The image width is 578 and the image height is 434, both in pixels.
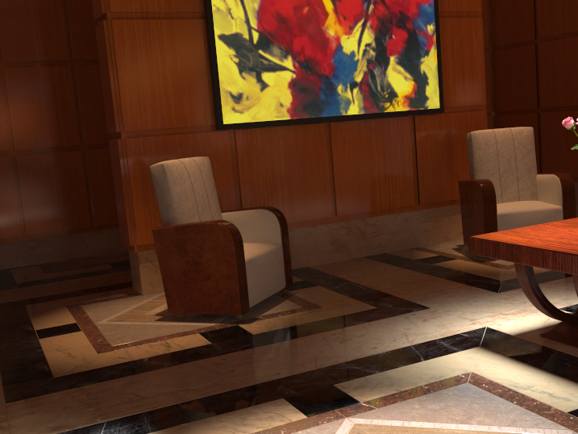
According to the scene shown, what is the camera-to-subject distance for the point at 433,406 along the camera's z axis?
108 inches

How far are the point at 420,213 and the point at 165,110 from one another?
2343 mm

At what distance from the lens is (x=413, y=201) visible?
19.7 feet

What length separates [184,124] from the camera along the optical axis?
5.17 meters

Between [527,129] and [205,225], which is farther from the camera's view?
[527,129]

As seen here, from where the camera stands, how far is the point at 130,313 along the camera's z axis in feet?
15.4

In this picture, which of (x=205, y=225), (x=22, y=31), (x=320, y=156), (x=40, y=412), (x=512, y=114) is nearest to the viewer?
(x=40, y=412)

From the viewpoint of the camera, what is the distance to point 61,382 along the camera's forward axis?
3460 mm

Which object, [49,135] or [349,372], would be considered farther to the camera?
[49,135]

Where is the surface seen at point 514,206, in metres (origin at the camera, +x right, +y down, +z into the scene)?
(1.73, -0.08, 5.39)

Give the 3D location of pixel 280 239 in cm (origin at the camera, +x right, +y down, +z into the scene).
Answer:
(-5, 15, 474)

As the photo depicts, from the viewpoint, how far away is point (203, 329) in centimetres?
415

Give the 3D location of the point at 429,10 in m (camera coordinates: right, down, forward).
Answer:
(1.16, -1.70, 5.85)

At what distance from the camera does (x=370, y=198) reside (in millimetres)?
5839

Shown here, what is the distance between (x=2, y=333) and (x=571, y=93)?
6274 mm

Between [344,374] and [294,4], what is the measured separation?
3.17 meters

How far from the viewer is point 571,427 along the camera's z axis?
8.04ft

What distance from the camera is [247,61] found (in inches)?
207

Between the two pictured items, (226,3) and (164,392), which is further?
(226,3)

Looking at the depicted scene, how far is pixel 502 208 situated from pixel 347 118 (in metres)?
1.39

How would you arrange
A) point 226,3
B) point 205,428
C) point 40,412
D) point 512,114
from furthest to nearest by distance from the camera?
point 512,114 → point 226,3 → point 40,412 → point 205,428

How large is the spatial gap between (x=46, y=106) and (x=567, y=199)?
4739mm

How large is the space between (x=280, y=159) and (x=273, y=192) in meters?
0.26
